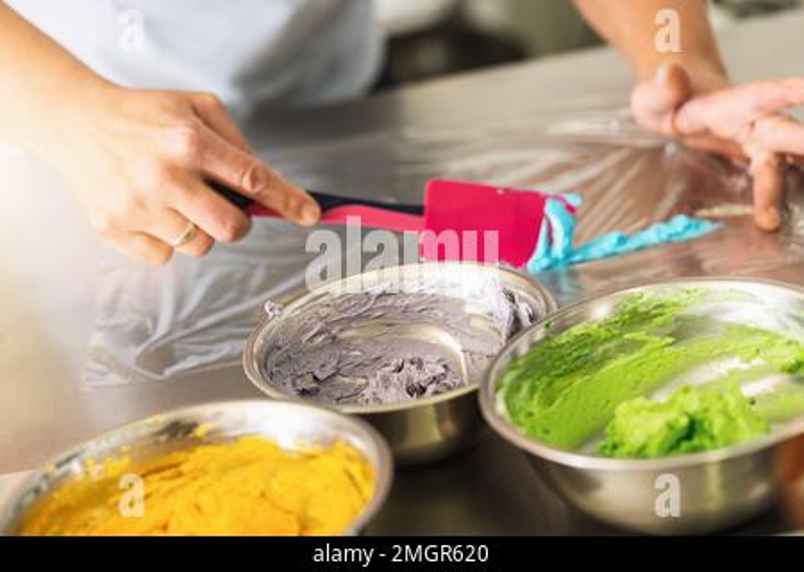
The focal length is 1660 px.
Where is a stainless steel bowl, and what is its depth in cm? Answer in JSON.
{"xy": [411, 417], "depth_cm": 87.0}
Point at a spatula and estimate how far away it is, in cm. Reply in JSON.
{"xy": [445, 220], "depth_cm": 108.5}
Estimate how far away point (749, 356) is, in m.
0.914
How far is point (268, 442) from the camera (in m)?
0.876
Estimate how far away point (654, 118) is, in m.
1.227
